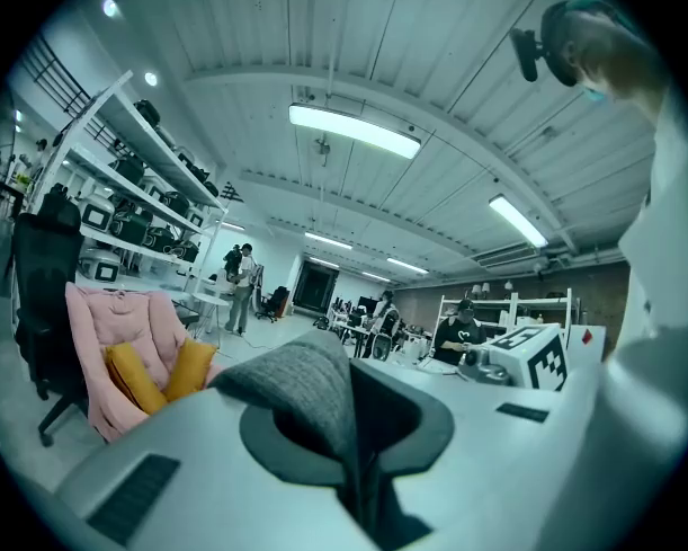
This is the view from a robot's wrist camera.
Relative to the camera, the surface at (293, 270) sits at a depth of 5.01 m.
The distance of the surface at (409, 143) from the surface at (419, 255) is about 3.64 m.
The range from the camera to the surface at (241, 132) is 1.77 m.
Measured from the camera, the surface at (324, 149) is 1.49 m away.
